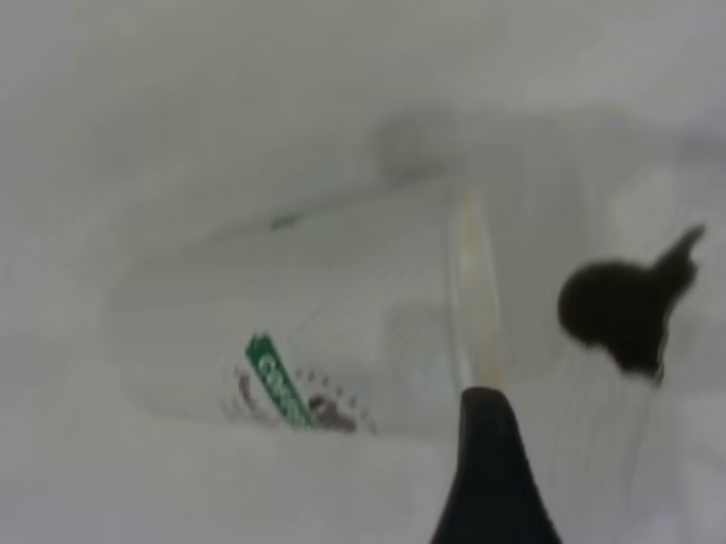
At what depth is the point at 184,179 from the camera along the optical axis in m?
0.29

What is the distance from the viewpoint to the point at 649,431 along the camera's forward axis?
0.886ft

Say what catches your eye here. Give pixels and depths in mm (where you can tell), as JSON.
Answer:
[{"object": "cup", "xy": [339, 330]}, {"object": "stain", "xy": [617, 306], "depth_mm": 267}]

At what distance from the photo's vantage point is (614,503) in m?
0.28

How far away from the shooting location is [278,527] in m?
0.30

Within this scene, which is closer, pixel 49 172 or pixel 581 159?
pixel 581 159

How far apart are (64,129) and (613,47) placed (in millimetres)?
222

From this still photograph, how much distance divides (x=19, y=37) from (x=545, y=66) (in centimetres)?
21.5

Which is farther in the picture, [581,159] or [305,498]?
[305,498]

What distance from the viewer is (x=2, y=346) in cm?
30.7

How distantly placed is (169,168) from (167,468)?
12.9 centimetres

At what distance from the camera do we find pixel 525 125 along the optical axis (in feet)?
0.87

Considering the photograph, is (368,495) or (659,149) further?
(368,495)

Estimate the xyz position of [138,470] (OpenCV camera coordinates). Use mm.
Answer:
(-101, 83, 304)

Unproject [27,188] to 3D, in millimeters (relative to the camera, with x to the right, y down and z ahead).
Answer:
(-146, -39, 299)

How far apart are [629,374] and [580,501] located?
0.05m

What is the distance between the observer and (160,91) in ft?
0.94

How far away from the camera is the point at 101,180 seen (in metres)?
0.29
